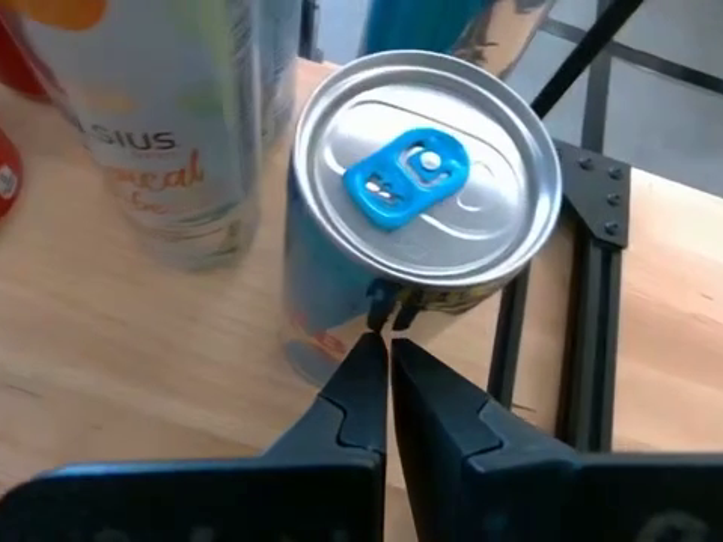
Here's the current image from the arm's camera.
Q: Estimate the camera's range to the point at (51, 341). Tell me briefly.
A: The point at (51, 341) has a depth from the camera of 20.0 centimetres.
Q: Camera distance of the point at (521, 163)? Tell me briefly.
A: The depth of the point at (521, 163) is 10.1 centimetres.
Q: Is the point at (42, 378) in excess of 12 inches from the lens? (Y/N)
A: N.
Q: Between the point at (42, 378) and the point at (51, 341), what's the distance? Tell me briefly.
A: The distance from the point at (42, 378) to the point at (51, 341) is 1.5 centimetres.
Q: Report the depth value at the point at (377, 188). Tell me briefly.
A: The camera sees the point at (377, 188) at a depth of 9.1 centimetres.
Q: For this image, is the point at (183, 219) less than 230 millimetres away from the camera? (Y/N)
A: Y.
